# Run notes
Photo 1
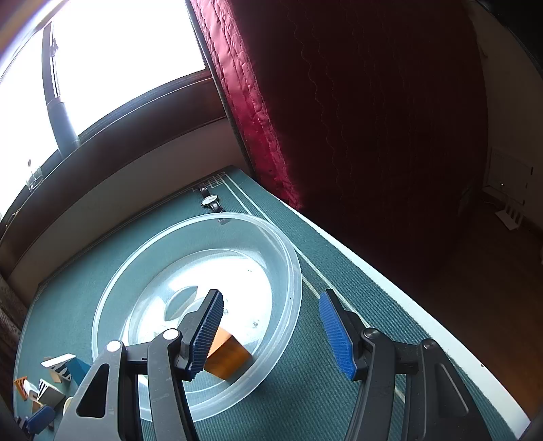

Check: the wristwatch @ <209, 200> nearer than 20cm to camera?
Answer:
No.
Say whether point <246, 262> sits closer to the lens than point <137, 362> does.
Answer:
No.
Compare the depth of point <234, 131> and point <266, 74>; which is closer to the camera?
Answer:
point <266, 74>
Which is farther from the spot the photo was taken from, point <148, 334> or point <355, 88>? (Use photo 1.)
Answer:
point <355, 88>
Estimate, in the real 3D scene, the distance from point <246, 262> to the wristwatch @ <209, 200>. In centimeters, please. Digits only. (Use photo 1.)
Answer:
17.5
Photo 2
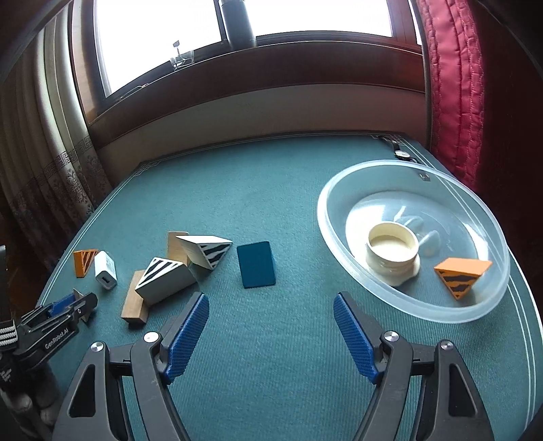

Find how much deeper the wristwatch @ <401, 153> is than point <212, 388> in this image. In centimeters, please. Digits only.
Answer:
19.3
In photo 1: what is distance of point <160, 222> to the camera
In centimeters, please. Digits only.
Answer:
35.5
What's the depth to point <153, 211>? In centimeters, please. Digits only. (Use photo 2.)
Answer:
30.5
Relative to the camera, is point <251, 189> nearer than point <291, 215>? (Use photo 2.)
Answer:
No.
